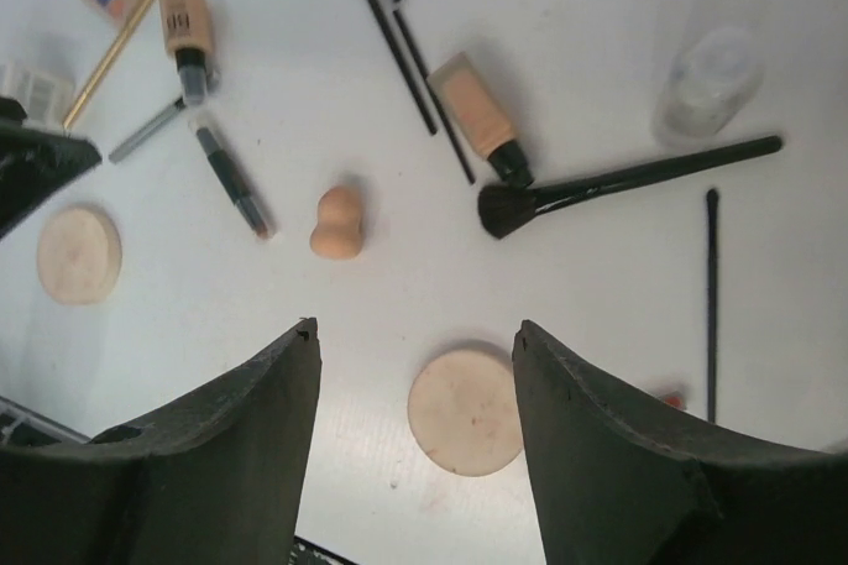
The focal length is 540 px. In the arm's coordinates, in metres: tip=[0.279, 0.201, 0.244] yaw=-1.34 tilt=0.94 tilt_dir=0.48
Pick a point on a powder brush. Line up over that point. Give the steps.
Powder brush: pixel (511, 207)
Spot straight below the gripper: (523, 297)
Gap right in the picture ≈ -0.007 m
Gap up in the picture ≈ 0.061 m
Picture right, in the arm's axes = (cos(yaw), sin(yaw)) = (cos(-1.34), sin(-1.34)) = (0.229, -0.973)
Picture up, in the arm's axes = (-sin(yaw), cos(yaw)) = (0.973, 0.229)
Move = gap right × picture right + gap up × picture up = -0.007 × (0.229, -0.973) + 0.061 × (0.973, 0.229) = (0.058, 0.021) m
Target = tip + move = (0.279, 0.201) + (0.058, 0.021) = (0.337, 0.222) m
Distance to move = √(0.058² + 0.021²) = 0.062 m
Lined up before moving (within 0.02 m)? 0.062 ≥ 0.02, so no
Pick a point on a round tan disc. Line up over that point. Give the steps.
Round tan disc: pixel (462, 413)
Spot straight below the gripper: (523, 297)
Gap right in the picture ≈ -0.041 m
Gap up in the picture ≈ -0.081 m
Picture right, in the arm's axes = (cos(yaw), sin(yaw)) = (cos(-1.34), sin(-1.34)) = (0.229, -0.973)
Picture up, in the arm's axes = (-sin(yaw), cos(yaw)) = (0.973, 0.229)
Move = gap right × picture right + gap up × picture up = -0.041 × (0.229, -0.973) + (-0.081) × (0.973, 0.229) = (-0.088, 0.021) m
Target = tip + move = (0.279, 0.201) + (-0.088, 0.021) = (0.191, 0.222) m
Distance to move = √((-0.088)² + 0.021²) = 0.090 m
Lined up before moving (within 0.02 m)? 0.090 ≥ 0.02, so no
